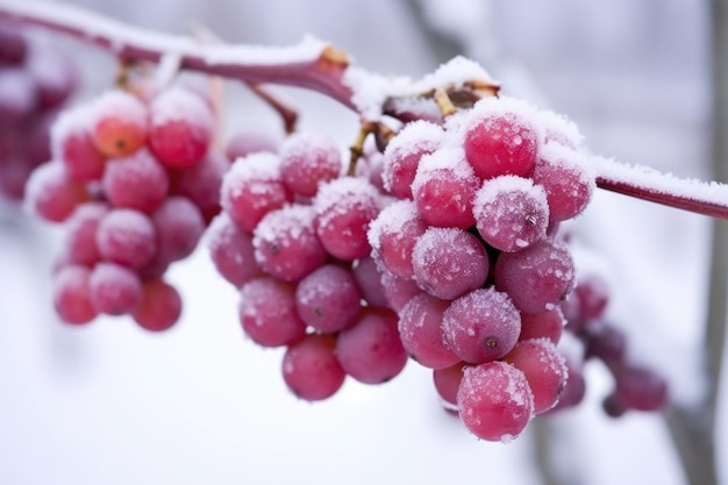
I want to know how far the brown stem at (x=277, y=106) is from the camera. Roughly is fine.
Roughly 32 cm.
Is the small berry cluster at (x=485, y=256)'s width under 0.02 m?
Nope
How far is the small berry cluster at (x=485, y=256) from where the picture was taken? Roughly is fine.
The small berry cluster at (x=485, y=256) sits about 23 cm away.
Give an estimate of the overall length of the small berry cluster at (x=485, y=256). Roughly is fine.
I'd guess 6 cm.
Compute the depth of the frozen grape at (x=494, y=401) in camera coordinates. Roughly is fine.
The camera is 22 cm from the frozen grape at (x=494, y=401).
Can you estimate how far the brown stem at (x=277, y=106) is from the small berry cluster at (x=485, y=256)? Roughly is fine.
Around 11 cm, point to point.
